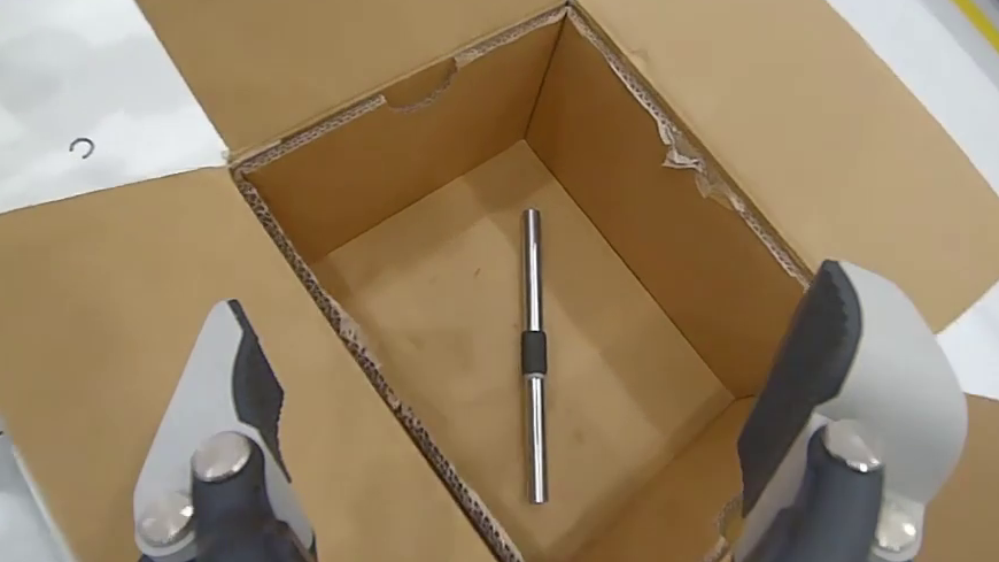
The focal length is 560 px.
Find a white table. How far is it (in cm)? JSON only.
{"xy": [4, 95], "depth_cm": 42.1}
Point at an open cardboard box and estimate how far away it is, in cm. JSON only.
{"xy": [622, 176], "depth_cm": 40.8}
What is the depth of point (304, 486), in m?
0.21
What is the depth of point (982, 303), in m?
1.35
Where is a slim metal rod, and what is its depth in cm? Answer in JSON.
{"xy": [533, 430], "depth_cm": 39.9}
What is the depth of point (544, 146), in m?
0.47
